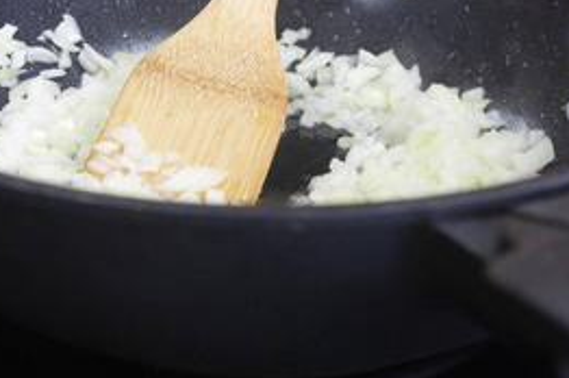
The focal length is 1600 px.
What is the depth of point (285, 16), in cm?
54.8
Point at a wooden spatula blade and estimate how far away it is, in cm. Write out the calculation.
Pixel: (209, 105)
Edges: (142, 61), (274, 148)
Span in the image = √((274 − 142)² + (148 − 61)²) = 158 px
Real span ≈ 4.8 cm
Distance = focal length × real span ÷ span in the image = 1600 × 4.8 ÷ 158 = 48.6 cm
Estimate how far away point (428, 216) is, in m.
0.331
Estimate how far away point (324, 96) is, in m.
0.528
